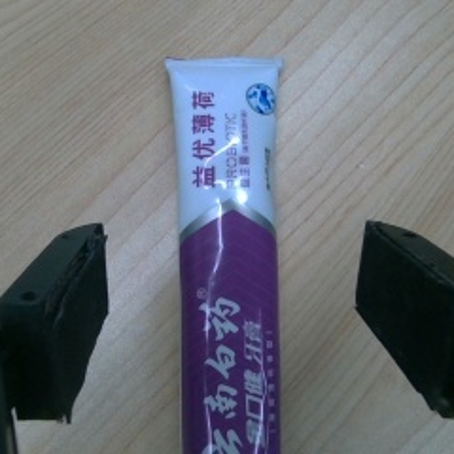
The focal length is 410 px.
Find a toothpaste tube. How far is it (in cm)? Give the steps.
Position in the image: (222, 87)
Edges: (180, 256), (277, 256)
Size in the image = 277 - 180 = 97 px
Physical size ≈ 3.3 cm
Depth = focal length · physical size / size in the image = 410 · 3.3 / 97 = 13.9 cm
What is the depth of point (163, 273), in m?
0.158
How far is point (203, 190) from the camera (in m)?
0.143
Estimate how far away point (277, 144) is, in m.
0.164
